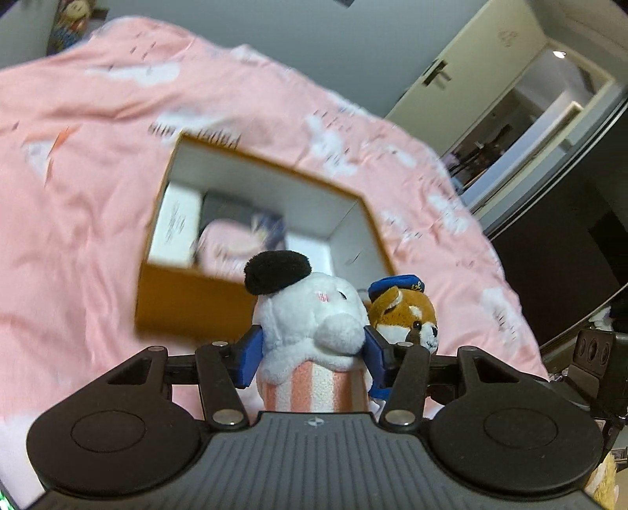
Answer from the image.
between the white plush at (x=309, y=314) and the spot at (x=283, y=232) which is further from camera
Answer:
the spot at (x=283, y=232)
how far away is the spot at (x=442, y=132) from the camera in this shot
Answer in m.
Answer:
2.176 metres
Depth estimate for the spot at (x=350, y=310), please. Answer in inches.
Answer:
5.4 inches
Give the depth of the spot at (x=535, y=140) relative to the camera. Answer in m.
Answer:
2.359 metres
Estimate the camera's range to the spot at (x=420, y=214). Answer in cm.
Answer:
80.7 centimetres
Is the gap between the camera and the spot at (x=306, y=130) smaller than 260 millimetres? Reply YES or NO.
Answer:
NO
